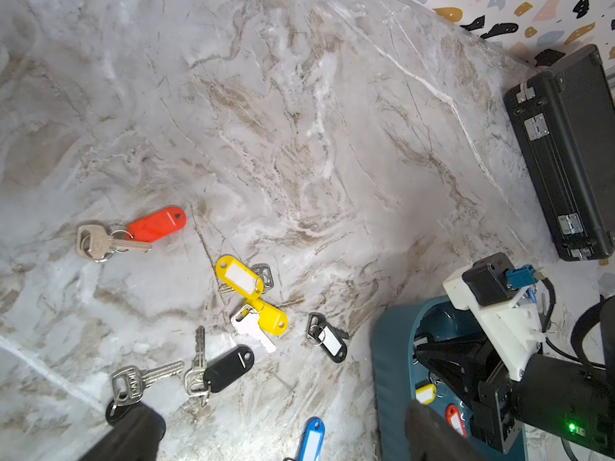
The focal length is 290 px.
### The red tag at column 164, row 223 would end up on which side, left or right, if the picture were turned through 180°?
Right

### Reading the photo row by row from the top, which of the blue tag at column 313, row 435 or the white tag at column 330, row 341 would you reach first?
The white tag

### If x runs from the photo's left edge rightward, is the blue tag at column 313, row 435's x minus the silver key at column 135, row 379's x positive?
Yes

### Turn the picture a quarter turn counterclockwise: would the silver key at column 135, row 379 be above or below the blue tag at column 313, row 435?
Below

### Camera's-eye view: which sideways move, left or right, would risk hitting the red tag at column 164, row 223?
Left

